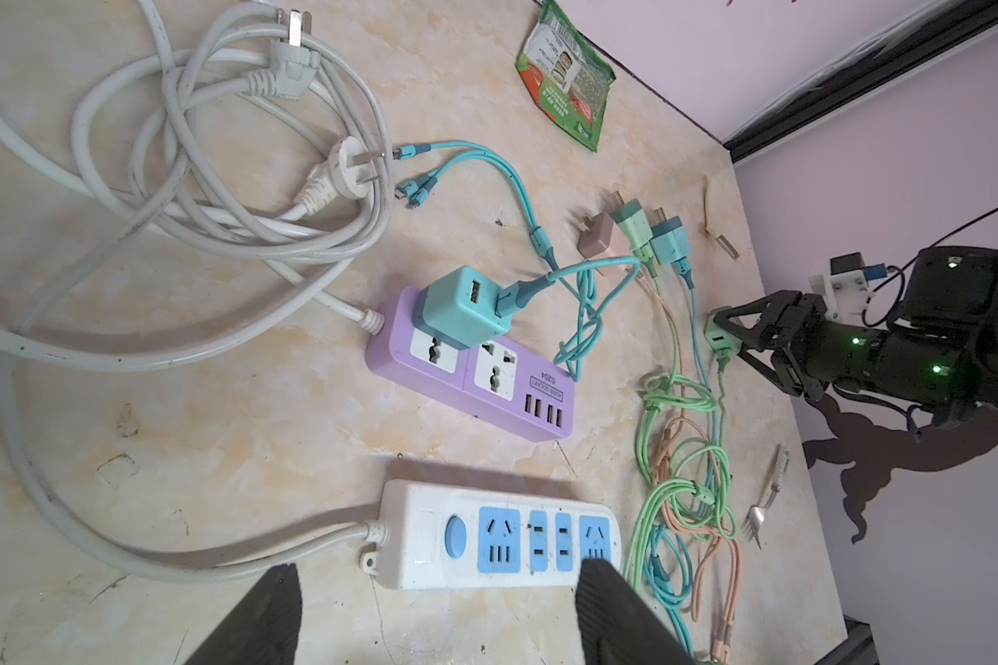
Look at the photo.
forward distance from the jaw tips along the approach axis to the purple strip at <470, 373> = 18 cm
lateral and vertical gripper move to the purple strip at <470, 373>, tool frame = right by 3 cm and down by 6 cm
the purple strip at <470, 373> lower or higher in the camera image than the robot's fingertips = higher
